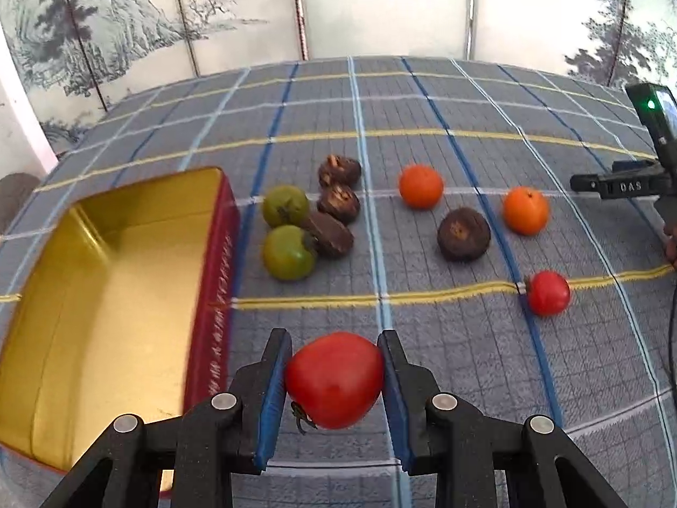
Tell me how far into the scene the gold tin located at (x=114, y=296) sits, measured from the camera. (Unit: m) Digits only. 0.234
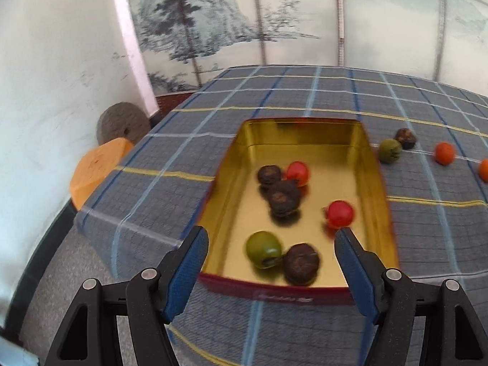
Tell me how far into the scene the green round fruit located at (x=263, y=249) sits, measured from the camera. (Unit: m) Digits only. 0.183
